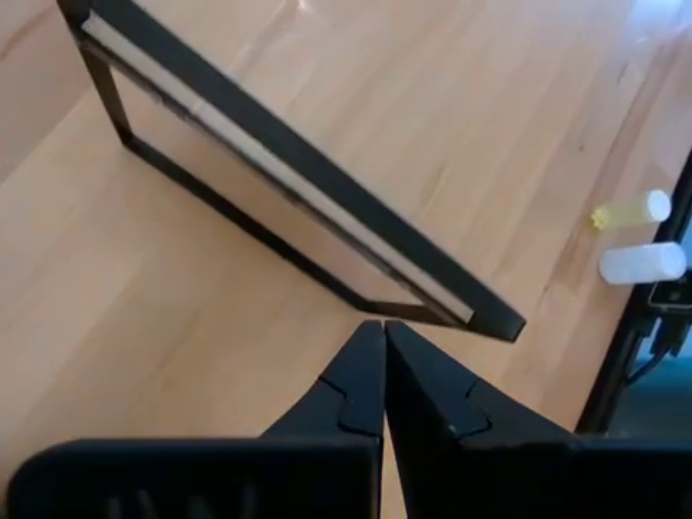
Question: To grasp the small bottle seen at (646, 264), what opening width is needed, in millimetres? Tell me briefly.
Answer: To fit around the small bottle seen at (646, 264), the fingers should spread 33 millimetres.

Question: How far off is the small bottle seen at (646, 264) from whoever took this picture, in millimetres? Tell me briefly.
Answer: The z-distance from the camera to the small bottle seen at (646, 264) is 395 millimetres.

